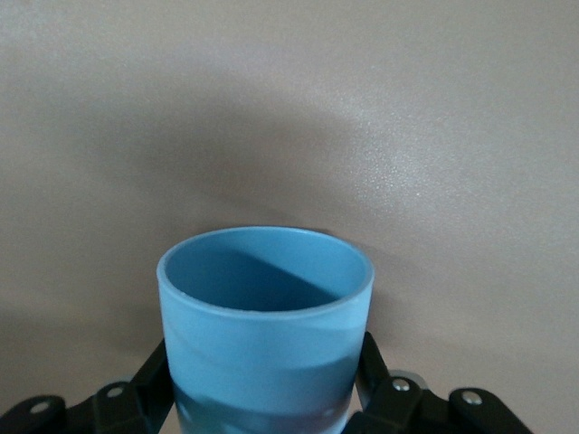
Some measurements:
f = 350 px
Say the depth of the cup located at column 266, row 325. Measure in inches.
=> Close to 3.8 in.
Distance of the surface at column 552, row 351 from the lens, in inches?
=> Depth: 6.8 in.
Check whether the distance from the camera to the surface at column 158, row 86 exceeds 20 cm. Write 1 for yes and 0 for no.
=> 0
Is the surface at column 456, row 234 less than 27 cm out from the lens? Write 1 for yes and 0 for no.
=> 1
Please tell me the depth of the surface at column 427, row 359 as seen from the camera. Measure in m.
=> I'd say 0.176 m.
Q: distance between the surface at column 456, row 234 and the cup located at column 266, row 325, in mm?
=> 109 mm or so.
